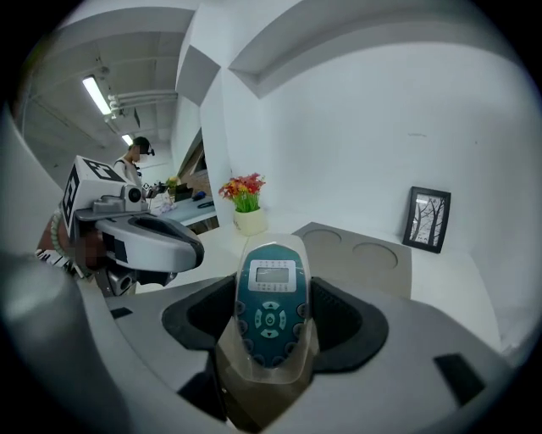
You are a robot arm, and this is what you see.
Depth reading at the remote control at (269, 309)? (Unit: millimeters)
71 millimetres
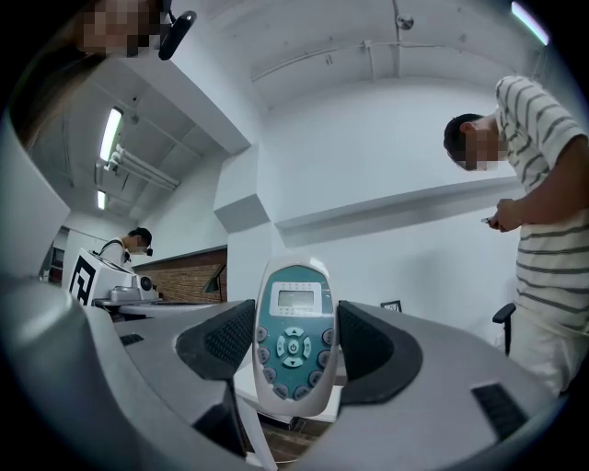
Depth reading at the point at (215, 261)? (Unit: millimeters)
1281 millimetres
